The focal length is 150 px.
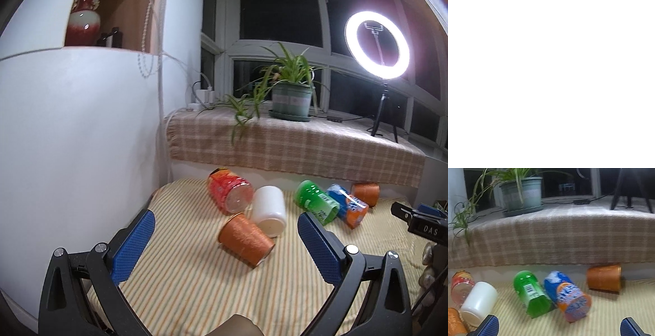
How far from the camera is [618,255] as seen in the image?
0.356 meters

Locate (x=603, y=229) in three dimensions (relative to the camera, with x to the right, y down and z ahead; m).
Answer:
(0.124, -0.058, 0.340)

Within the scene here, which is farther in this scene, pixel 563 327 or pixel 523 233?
pixel 523 233

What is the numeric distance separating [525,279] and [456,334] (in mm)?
207

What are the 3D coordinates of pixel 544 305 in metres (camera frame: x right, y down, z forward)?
(-0.016, 0.117, 0.308)

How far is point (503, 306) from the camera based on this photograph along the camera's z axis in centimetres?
35.4

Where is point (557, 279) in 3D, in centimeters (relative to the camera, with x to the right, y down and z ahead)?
(1.4, 6.3, 32.9)

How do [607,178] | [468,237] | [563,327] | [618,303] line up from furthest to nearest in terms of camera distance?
[607,178] > [468,237] > [618,303] > [563,327]

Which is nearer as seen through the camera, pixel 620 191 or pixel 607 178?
pixel 620 191

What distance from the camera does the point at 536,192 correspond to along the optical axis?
0.468m

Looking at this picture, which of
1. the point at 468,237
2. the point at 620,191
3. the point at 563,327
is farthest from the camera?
the point at 468,237

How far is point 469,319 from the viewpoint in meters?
0.276

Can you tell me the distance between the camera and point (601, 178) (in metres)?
0.953

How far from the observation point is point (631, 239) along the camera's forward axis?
33.4 cm

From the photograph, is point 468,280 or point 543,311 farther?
point 468,280

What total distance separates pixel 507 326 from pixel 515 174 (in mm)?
427

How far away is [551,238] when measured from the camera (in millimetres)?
372

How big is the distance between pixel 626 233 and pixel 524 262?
29.0cm

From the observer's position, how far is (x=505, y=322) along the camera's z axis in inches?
11.83

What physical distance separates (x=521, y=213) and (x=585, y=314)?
1.127 ft

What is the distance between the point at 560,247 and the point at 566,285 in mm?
112

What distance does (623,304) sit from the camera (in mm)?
301

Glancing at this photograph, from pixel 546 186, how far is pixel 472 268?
88.5 cm
